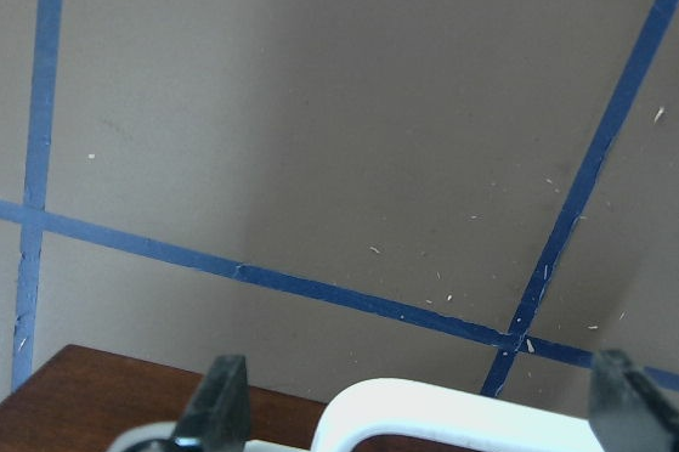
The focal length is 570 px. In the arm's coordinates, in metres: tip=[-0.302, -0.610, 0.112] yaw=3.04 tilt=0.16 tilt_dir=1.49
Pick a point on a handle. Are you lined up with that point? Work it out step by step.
Handle: pixel (382, 405)
Where the gripper would land: (417, 358)
Gap right in the picture ≈ -0.010 m
Gap up in the picture ≈ -0.005 m
Picture right, in the arm's axes = (cos(yaw), sin(yaw)) = (cos(3.04), sin(3.04)) = (-0.995, 0.101)
Picture up, in the arm's axes = (-sin(yaw), cos(yaw)) = (-0.101, -0.995)
Move = gap right * picture right + gap up * picture up = -0.010 * (-0.995, 0.101) + (-0.005) * (-0.101, -0.995) = (0.010, 0.004) m
Target = tip + move = (-0.302, -0.610) + (0.010, 0.004) = (-0.292, -0.606) m
Length of the move = sqrt(0.010^2 + 0.004^2) = 0.011 m
Lined up (within 0.02 m)? 0.011 < 0.02, so yes
